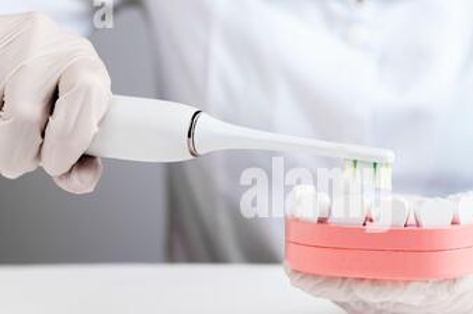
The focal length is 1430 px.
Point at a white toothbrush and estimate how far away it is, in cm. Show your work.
Pixel: (200, 135)
Opposite edges: (101, 126), (393, 154)
Apparent size = sqrt((393 - 101)^2 + (154 - 126)^2) = 293 px
True size ≈ 11.5 cm
Distance from the camera = focal length * true size / apparent size = 1430 * 11.5 / 293 = 56.1 cm
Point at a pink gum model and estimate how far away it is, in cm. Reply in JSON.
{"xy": [388, 251], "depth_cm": 53.8}
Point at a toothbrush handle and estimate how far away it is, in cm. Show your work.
Pixel: (143, 131)
Opposite edges: (96, 136), (188, 128)
Apparent size = sqrt((188 - 96)^2 + (136 - 128)^2) = 92 px
True size ≈ 3.7 cm
Distance from the camera = focal length * true size / apparent size = 1430 * 3.7 / 92 = 57.5 cm
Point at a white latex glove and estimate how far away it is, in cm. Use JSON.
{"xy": [435, 299], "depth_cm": 55.9}
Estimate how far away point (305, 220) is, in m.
0.55
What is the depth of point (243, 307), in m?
0.70
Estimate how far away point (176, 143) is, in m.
0.56
